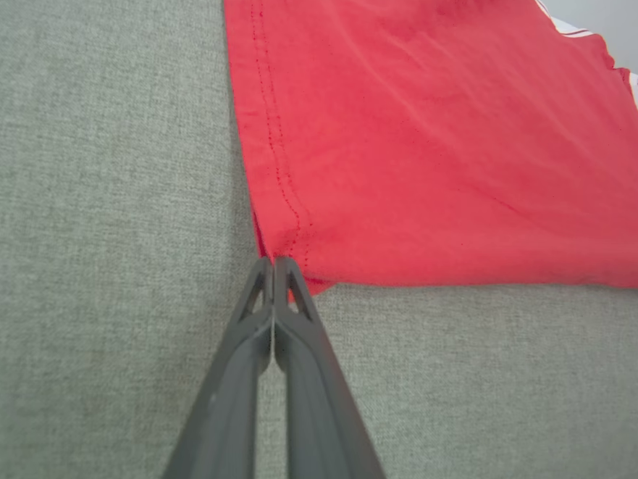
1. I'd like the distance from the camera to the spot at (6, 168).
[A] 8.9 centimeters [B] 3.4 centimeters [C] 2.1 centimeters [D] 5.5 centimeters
[A]
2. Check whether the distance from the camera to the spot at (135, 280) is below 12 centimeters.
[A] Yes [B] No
[A]
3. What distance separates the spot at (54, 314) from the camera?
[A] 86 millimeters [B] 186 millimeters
[A]
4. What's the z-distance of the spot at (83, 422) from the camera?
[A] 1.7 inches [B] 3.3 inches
[B]
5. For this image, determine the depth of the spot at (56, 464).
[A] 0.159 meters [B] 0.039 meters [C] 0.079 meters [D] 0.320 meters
[C]
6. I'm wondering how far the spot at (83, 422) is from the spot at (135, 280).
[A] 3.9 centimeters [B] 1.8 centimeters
[A]
